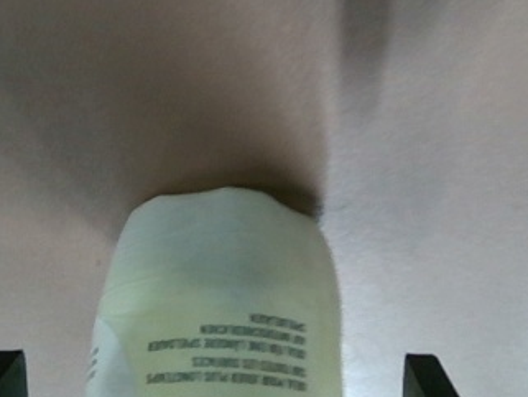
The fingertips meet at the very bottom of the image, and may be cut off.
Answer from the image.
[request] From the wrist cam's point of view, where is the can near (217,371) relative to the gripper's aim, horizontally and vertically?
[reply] 0.1 inches to the right, 0.5 inches up
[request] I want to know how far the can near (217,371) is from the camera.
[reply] 5.8 inches
